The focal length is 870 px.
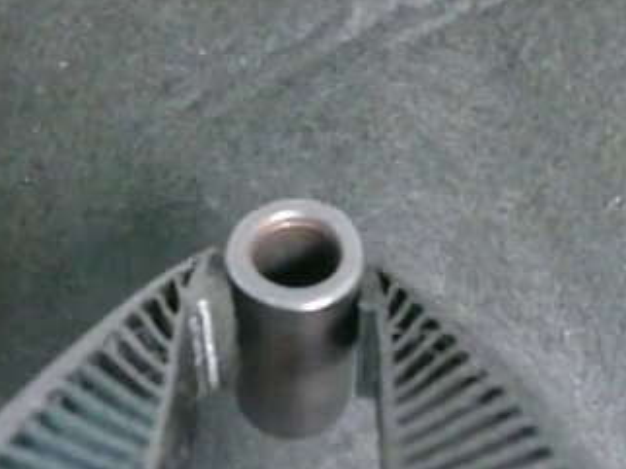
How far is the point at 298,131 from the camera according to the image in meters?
0.196

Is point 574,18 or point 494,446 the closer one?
point 494,446

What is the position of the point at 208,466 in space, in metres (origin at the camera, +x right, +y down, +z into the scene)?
(-0.022, 0.048, 0.191)

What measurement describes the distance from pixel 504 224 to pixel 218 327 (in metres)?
0.082

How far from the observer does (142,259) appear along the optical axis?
0.199 metres

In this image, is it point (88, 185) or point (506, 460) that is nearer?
point (506, 460)

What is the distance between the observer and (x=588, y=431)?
0.589ft

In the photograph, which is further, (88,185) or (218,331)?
(88,185)

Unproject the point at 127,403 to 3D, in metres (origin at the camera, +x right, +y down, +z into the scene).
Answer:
(-0.021, 0.019, 0.101)

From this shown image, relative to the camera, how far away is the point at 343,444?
0.613 ft

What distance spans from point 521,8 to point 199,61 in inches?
2.94

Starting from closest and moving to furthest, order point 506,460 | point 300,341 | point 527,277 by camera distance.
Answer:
point 506,460
point 300,341
point 527,277

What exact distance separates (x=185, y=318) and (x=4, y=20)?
0.127m

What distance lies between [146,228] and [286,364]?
79 millimetres

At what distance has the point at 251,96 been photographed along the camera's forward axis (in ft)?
0.651

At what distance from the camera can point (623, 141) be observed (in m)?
0.184

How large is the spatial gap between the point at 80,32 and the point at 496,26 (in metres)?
0.098

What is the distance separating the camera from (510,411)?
0.099 m

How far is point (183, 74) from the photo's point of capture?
0.202 metres

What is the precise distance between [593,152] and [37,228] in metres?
0.125

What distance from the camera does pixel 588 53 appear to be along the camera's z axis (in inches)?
7.39

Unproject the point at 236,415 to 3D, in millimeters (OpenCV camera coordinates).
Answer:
(-16, 38, 192)

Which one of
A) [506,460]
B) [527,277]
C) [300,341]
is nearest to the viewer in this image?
[506,460]
